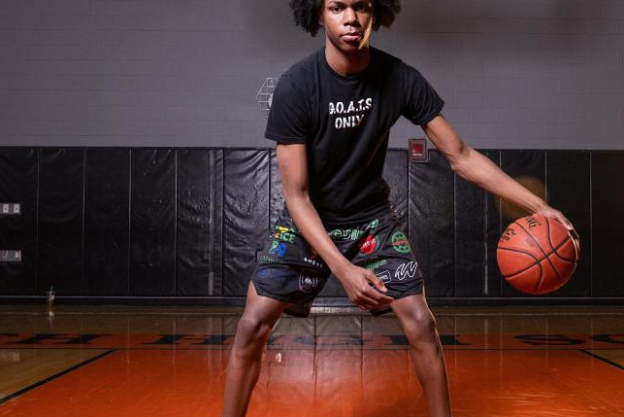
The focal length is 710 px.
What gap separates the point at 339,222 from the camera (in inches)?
96.6

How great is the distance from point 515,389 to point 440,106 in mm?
2038

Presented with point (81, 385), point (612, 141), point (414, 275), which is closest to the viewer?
point (414, 275)

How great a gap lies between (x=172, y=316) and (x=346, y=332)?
257 centimetres

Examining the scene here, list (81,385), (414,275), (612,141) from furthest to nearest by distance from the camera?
(612,141) → (81,385) → (414,275)

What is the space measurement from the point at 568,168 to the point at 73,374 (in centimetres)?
680

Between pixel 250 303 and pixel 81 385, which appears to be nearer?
pixel 250 303

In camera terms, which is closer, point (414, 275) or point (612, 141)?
point (414, 275)

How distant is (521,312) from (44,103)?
6599 millimetres

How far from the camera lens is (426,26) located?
363 inches

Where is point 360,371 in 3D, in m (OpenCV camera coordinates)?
(0.31, 1.01, 4.39)

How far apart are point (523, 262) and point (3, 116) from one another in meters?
8.62

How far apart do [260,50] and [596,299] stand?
5.42 m

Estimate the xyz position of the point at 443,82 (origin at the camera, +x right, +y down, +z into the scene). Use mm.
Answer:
(1731, -1646, 9181)

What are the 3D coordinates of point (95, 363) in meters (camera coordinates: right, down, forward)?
(-1.45, 1.04, 4.89)

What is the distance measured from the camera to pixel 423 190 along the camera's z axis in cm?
918

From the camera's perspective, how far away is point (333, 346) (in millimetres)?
5491

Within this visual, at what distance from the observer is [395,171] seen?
30.3 feet

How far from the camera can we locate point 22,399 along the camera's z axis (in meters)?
3.74

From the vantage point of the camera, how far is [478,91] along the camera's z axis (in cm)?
918

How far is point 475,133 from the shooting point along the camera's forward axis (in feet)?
30.1

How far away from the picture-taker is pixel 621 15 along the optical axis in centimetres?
911
